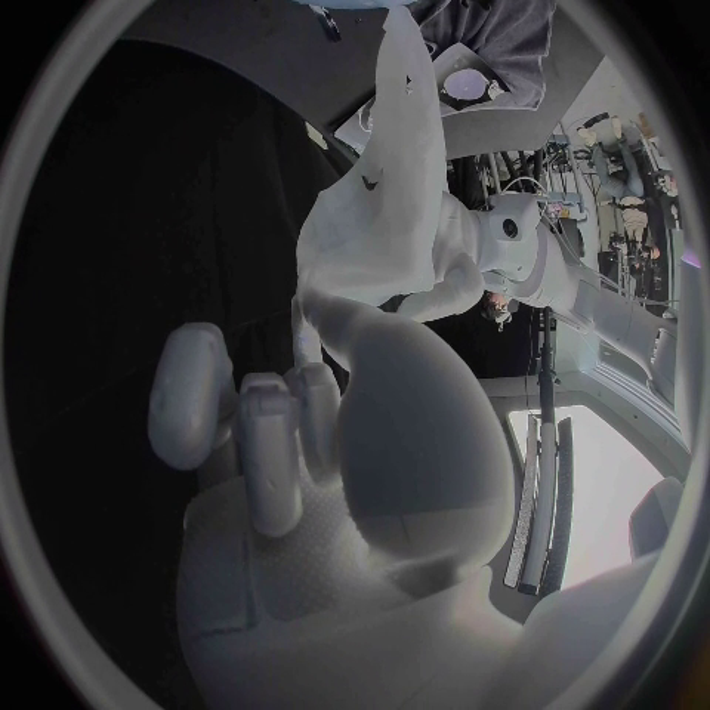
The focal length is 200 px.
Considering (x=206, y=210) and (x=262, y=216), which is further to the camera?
(x=262, y=216)

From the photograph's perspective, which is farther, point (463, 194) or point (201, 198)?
point (463, 194)

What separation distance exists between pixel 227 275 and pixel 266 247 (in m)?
0.173

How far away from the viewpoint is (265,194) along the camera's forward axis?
1.811 ft

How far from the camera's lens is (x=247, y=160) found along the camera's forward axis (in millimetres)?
473

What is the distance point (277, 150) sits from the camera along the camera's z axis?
0.581m

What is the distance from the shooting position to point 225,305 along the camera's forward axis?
45.3 centimetres

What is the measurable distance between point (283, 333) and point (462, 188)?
6.298 feet

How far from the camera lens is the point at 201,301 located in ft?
1.292

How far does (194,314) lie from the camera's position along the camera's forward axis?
37.7 centimetres

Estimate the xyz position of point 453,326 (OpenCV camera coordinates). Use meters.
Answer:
(1.575, -0.347, 2.771)

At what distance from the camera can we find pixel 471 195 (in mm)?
1364

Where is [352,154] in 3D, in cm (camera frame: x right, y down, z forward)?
(0.7, -41.0, 41.1)

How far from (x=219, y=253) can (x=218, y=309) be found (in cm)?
12.2

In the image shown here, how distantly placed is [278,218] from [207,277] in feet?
1.074

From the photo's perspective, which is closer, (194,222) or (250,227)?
(194,222)

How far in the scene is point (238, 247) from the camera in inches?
18.98
